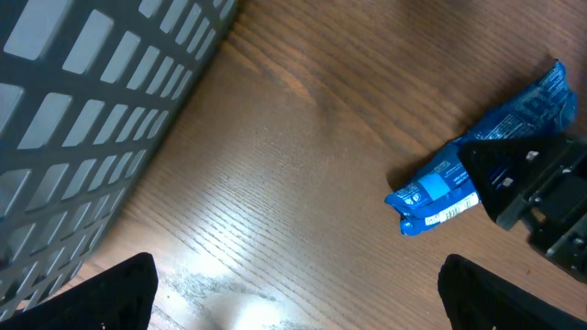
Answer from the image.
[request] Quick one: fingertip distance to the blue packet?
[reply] about 195 millimeters
